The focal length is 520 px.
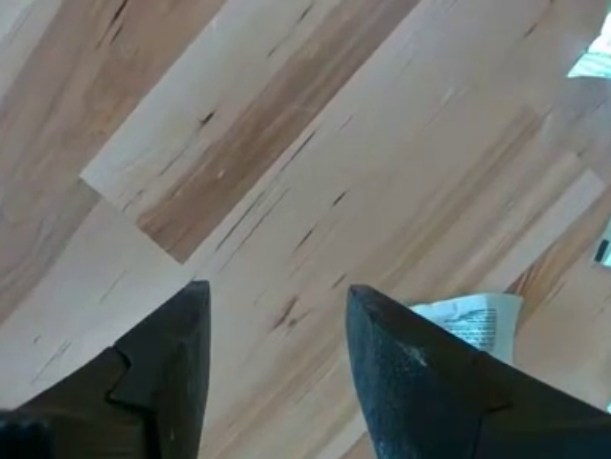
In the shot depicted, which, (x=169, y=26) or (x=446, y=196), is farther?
(x=446, y=196)

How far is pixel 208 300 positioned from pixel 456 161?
10.7cm

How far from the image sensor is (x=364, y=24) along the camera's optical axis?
6.36 inches

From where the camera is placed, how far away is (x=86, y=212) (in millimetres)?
157

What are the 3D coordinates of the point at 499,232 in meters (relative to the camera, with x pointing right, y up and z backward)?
(0.063, -0.001, -0.180)

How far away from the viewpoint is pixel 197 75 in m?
0.156

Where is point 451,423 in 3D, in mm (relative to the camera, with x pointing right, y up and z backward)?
(18, -25, -68)

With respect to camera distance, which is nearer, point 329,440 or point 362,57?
point 362,57

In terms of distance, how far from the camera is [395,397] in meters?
0.084

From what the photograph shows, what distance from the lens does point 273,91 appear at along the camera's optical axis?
16.0cm

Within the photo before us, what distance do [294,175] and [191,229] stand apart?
0.123 ft

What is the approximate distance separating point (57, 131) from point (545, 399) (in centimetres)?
14.5

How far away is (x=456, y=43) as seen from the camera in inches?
6.58

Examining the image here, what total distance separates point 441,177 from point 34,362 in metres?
0.148

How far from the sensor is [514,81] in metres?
0.172

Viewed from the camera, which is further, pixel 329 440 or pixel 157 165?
pixel 329 440

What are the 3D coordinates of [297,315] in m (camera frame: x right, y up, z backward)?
(-0.003, -0.029, -0.174)

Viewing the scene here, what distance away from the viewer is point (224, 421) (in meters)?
0.176

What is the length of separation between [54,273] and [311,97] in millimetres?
100

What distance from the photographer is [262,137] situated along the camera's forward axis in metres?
0.162

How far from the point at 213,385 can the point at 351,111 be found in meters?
0.101
